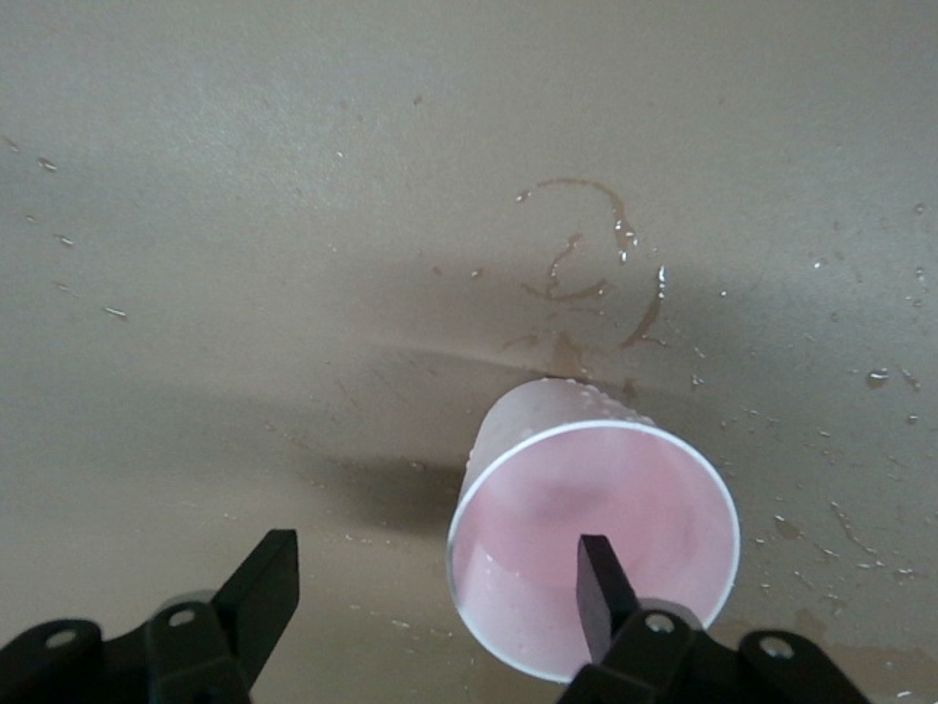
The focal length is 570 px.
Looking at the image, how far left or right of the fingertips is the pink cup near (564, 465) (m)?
right 0.046 m

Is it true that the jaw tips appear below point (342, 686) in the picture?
no

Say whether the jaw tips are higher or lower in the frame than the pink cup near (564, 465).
lower

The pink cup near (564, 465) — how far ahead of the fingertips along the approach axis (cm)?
5.8 cm

